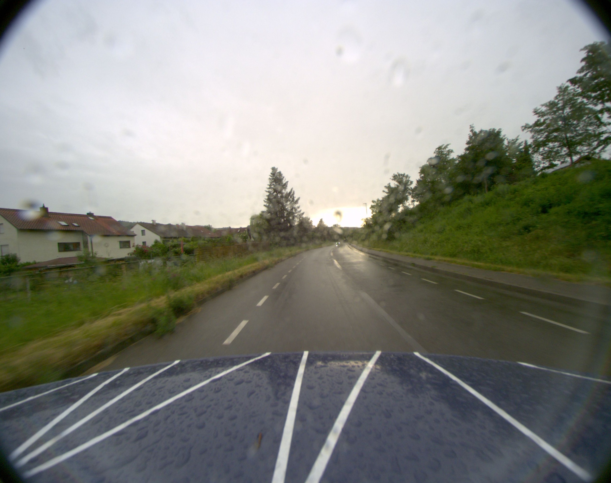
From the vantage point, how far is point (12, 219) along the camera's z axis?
25850mm

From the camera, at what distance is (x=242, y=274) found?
8932 millimetres

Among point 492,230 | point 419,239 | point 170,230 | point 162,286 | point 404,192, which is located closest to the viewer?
point 162,286

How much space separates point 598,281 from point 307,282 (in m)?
8.98

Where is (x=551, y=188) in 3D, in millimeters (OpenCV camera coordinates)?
(14783, -3320, 12930)

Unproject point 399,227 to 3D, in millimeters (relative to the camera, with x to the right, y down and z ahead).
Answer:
(12919, -2219, 29771)

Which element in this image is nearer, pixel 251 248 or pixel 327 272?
pixel 327 272

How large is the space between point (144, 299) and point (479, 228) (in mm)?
17729

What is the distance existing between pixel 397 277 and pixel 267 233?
3316 centimetres

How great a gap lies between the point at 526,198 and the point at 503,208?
1.61 metres

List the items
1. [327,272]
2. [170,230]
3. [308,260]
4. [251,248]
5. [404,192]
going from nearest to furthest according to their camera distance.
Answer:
[327,272]
[308,260]
[251,248]
[404,192]
[170,230]

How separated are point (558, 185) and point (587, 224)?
5.68 meters

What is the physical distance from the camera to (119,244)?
3458 centimetres

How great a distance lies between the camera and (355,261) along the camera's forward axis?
1714 centimetres

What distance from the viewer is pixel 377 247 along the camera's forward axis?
3198 cm

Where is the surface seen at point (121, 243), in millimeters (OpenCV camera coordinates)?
(-30185, -35, 35065)

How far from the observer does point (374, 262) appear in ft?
52.6

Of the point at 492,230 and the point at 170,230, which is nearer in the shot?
the point at 492,230

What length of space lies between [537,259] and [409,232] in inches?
664

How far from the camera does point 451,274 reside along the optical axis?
29.5ft

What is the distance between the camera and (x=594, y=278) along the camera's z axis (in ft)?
21.2

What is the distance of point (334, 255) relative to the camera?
2432cm
